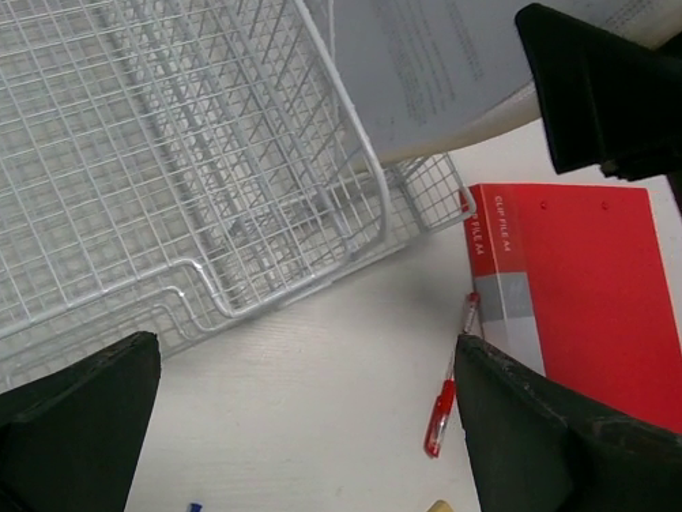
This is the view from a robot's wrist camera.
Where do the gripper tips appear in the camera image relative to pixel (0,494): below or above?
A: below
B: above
B
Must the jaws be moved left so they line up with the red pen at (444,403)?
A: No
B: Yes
A
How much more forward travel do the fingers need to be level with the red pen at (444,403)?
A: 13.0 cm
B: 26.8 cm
A
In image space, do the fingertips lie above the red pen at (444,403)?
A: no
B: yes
B
